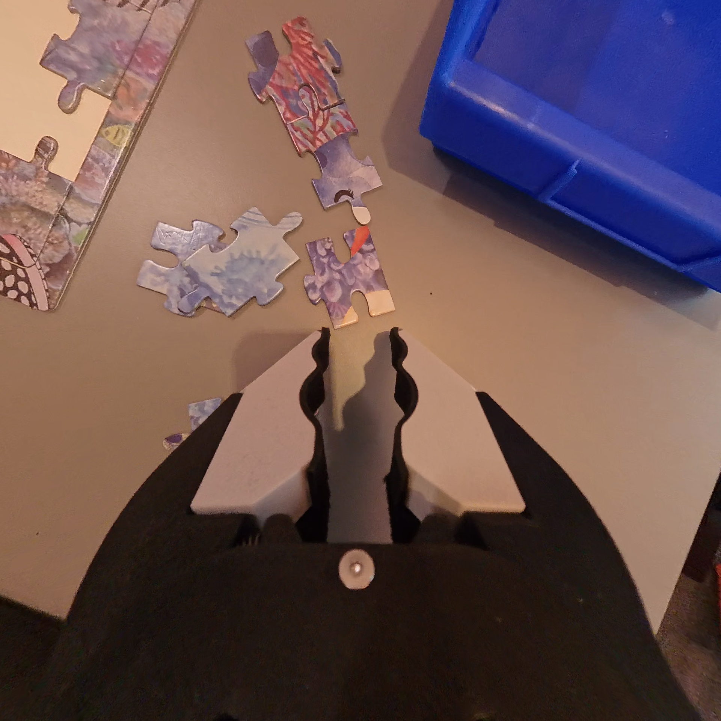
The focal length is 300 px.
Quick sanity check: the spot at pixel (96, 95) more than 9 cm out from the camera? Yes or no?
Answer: Yes.
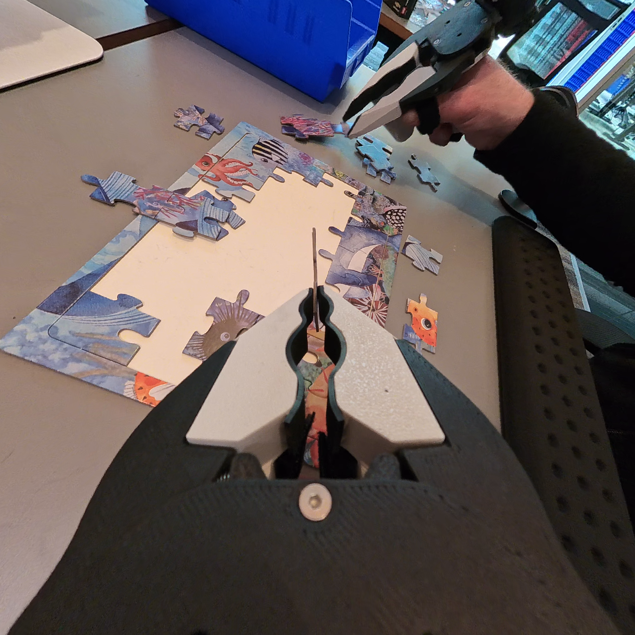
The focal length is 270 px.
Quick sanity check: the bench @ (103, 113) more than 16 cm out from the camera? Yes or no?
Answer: Yes.
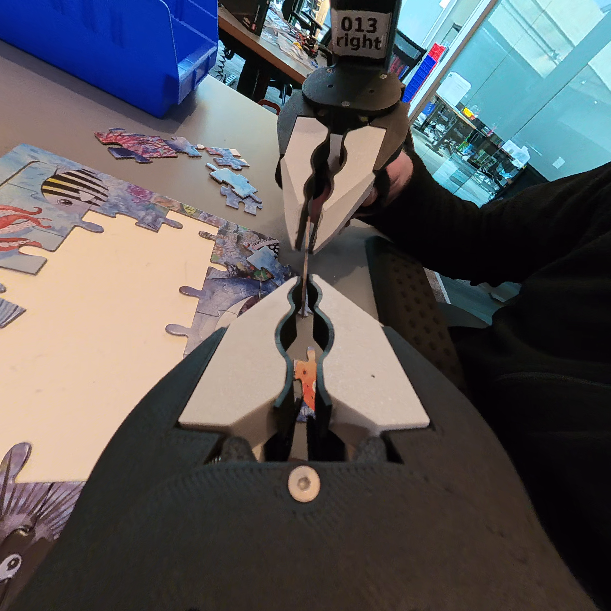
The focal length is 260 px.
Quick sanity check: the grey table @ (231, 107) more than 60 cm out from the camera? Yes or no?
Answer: No.
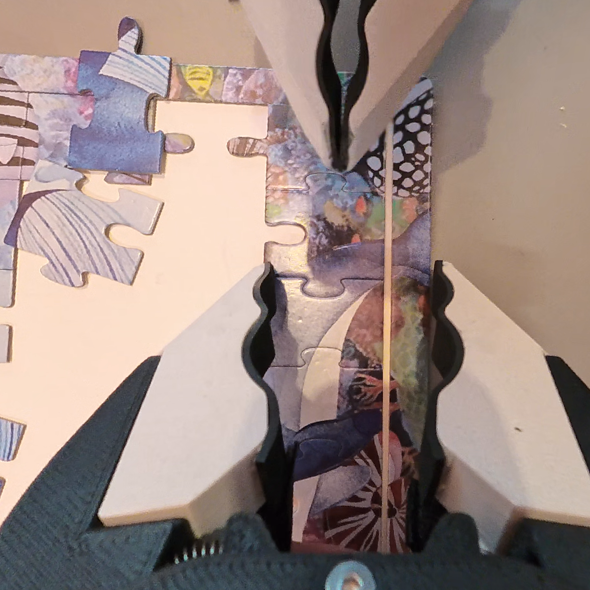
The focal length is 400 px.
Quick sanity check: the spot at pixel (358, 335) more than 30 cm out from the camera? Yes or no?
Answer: No.
